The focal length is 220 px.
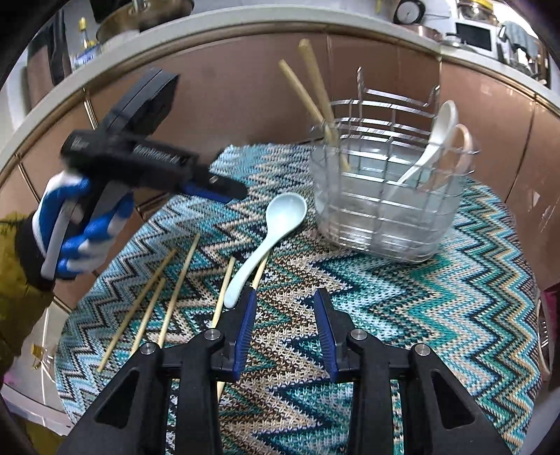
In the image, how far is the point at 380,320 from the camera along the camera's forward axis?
169mm

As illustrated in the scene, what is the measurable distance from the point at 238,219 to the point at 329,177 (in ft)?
0.50

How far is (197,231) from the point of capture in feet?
0.92

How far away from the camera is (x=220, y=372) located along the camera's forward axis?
0.213 feet

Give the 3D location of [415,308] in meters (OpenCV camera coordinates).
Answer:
(0.123, 0.066, 0.169)

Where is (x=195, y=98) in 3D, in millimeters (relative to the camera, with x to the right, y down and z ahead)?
(-190, -297, 361)

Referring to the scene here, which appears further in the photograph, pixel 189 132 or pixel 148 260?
pixel 189 132

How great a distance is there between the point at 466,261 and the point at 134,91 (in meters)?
0.39

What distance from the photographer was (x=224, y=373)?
2.56 inches

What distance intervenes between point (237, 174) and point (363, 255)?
0.27 metres

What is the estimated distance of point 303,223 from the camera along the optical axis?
0.26 metres

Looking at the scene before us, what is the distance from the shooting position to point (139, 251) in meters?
0.27

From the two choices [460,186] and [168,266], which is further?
[168,266]

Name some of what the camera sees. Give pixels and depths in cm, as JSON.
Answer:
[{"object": "spoon", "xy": [280, 217], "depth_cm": 25.8}, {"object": "rack", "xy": [385, 210], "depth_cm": 17.5}, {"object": "cloth", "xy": [438, 298], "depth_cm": 17.0}]

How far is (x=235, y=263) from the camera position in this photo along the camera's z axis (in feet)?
0.78

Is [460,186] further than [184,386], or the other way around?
[460,186]

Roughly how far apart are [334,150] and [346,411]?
8.07 inches

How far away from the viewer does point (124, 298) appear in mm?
216
